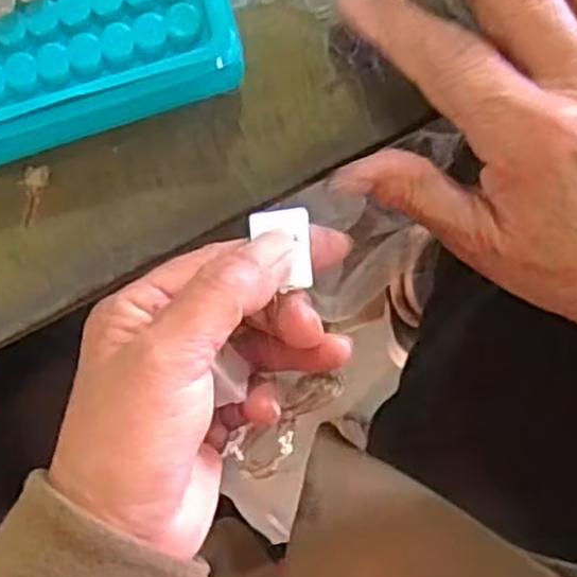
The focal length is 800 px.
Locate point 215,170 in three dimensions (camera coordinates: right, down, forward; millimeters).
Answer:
(-29, -44, 308)

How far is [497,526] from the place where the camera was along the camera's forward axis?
39.9 centimetres

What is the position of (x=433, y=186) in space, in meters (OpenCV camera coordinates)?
(0.049, -0.034, 0.299)

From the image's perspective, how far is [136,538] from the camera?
236 mm

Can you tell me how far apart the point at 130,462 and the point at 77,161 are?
5.00 inches

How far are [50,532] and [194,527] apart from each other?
54mm

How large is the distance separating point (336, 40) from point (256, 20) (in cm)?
3.1

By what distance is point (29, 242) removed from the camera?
0.30m

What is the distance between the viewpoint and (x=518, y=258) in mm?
295

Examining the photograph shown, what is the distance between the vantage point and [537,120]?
0.890ft

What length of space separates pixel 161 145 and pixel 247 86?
1.51 inches

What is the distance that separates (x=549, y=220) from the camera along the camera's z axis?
284 mm

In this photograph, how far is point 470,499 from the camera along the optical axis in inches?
15.98

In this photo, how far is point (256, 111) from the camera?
0.31m

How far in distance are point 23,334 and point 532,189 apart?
0.619 ft

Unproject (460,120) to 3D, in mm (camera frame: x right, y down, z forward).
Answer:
(54, -53, 283)

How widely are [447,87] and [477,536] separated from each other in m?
0.20

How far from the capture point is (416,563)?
339 mm
